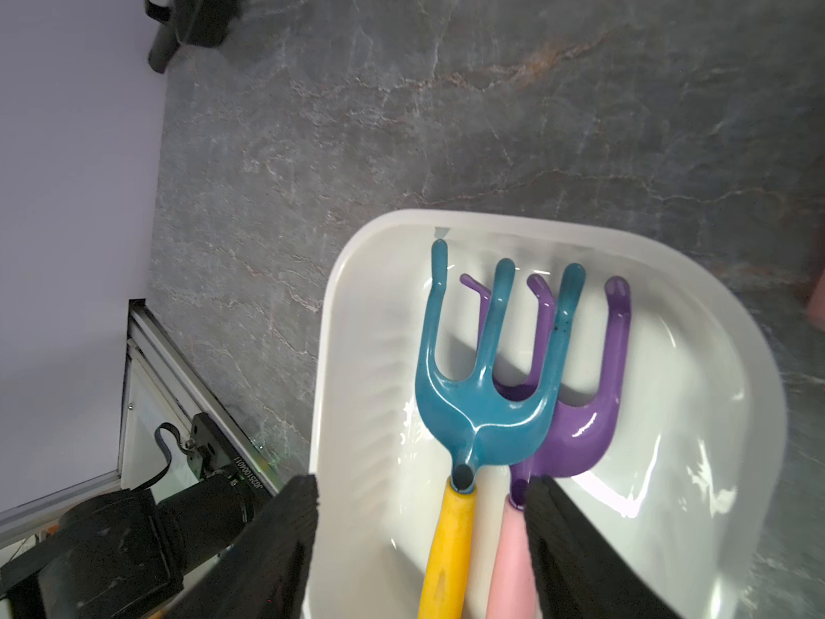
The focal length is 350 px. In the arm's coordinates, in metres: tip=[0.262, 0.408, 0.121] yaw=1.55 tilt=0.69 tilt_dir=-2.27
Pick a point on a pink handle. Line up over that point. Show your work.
Pink handle: pixel (513, 579)
Spot straight below the gripper: (514, 408)
Offset right in the picture ≈ 0.000 m
Offset up in the picture ≈ -0.081 m
Picture right, in the arm's axes = (cos(yaw), sin(yaw)) = (cos(1.55), sin(1.55)) = (0.021, 1.000)
Picture up, in the arm's axes = (-sin(yaw), cos(yaw)) = (-1.000, 0.021)
Move = offset right · picture right + offset up · picture up = 0.000 · (0.021, 1.000) + (-0.081) · (-1.000, 0.021) = (0.081, -0.002) m
Target = tip + move = (0.262, 0.408) + (0.081, -0.002) = (0.343, 0.406) m
Distance to move = √(0.081² + (-0.002)²) = 0.081 m
Lined up to begin with (within 0.02 m)? 0.081 ≥ 0.02, so no
